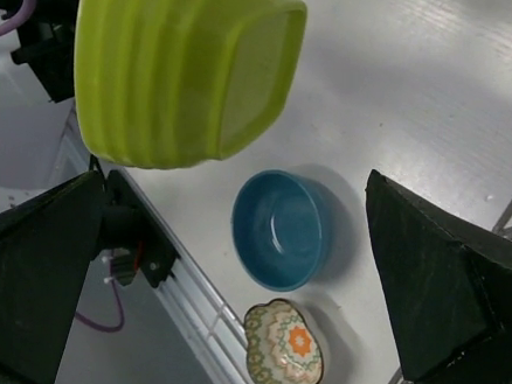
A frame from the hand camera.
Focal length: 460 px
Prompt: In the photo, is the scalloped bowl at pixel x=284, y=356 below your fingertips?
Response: yes

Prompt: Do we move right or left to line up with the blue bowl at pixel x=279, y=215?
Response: right

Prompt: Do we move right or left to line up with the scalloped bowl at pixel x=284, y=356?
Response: right

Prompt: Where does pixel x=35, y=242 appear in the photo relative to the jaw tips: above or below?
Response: below

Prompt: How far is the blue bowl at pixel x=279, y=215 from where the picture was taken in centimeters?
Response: 48.7

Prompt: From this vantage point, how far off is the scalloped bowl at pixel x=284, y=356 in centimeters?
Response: 46.8

